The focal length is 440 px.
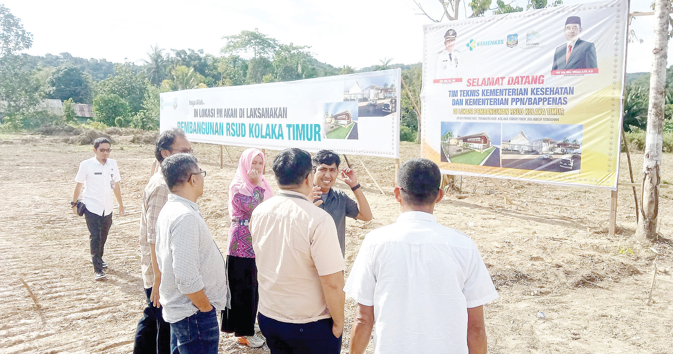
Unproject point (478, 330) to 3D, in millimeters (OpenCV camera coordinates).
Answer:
(553, 597, 1702)

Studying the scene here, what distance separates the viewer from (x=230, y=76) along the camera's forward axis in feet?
157

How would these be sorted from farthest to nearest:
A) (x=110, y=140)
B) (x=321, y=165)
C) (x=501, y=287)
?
(x=110, y=140) > (x=501, y=287) > (x=321, y=165)

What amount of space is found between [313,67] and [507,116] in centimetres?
4209

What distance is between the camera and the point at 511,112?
7297mm

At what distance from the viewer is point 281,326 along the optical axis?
2240 mm

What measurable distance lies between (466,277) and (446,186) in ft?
27.0

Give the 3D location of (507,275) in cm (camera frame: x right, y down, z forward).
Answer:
(198, 115, 509)

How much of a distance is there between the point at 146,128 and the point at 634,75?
57691 millimetres

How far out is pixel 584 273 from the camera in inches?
202

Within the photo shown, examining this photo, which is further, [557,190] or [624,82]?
[557,190]

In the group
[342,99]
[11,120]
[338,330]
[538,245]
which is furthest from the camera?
[11,120]

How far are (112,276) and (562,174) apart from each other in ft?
21.7

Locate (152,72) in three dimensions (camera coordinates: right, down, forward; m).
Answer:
(-21.05, -12.01, 50.31)

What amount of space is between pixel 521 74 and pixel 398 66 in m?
41.9

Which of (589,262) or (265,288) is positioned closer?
(265,288)

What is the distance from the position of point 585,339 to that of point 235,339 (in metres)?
2.93

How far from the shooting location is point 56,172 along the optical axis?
1407 centimetres

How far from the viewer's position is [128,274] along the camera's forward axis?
5371mm

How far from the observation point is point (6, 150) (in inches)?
795

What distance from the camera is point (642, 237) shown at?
244 inches

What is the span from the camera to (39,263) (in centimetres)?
576

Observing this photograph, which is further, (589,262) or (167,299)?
(589,262)
